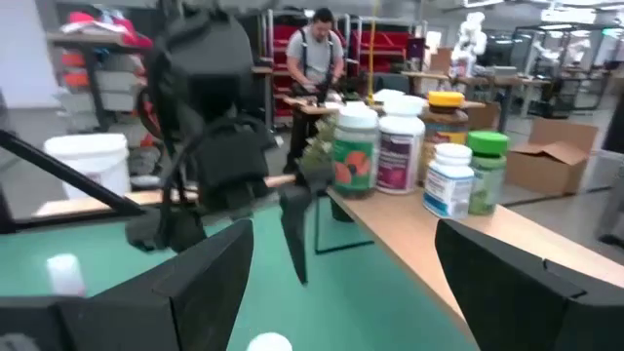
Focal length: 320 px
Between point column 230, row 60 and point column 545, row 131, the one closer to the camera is point column 230, row 60.
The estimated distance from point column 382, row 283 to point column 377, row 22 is 4.78m.
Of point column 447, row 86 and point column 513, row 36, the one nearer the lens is point column 447, row 86.
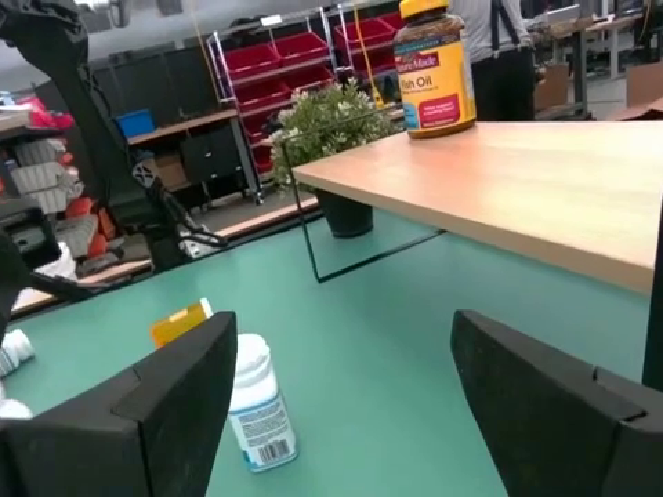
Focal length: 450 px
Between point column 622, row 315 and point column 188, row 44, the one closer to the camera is point column 622, row 315.
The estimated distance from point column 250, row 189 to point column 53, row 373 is 4.05m.
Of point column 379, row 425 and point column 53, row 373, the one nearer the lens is point column 379, row 425.
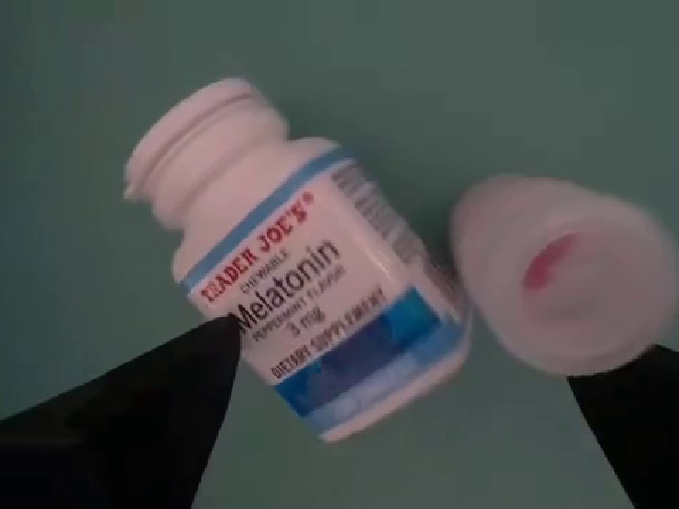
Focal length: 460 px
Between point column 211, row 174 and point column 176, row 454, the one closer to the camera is point column 176, row 454.
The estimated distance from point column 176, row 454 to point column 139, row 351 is 0.08m.
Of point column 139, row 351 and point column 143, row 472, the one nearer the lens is point column 143, row 472.
